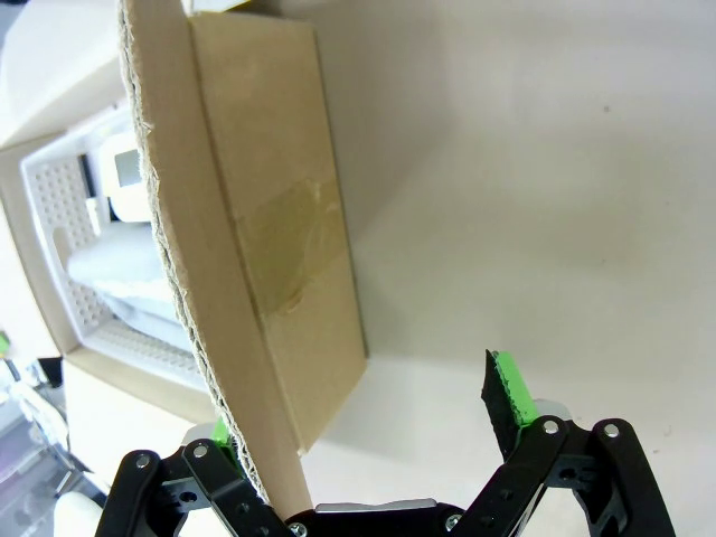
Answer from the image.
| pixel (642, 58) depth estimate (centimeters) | 15 |
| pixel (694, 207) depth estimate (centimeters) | 16 |
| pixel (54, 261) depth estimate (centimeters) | 33 |
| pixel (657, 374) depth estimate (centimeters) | 20 |
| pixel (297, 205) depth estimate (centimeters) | 20 |
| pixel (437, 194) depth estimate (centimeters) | 22 |
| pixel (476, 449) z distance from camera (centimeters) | 28 |
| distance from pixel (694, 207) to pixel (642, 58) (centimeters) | 8 |
